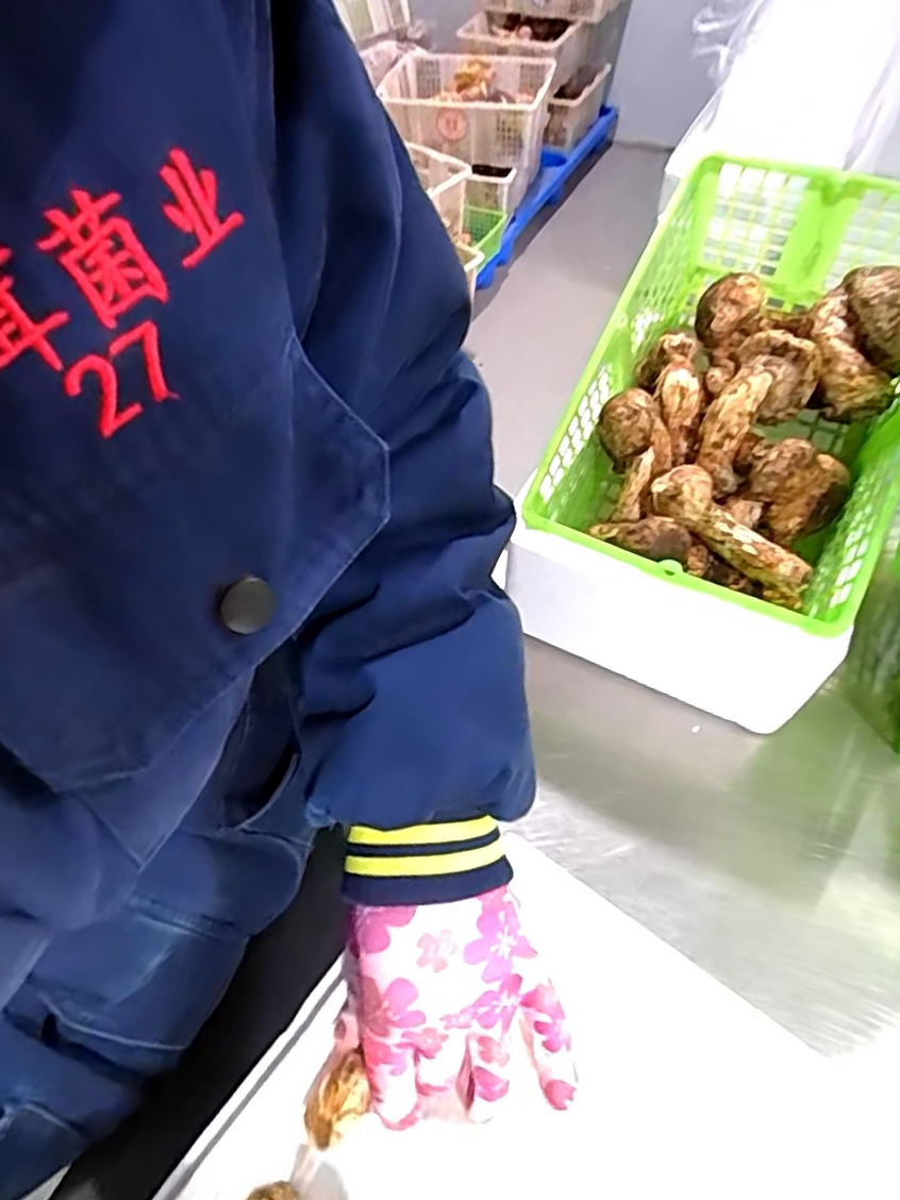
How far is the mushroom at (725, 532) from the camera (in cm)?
46.6
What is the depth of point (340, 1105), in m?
0.303
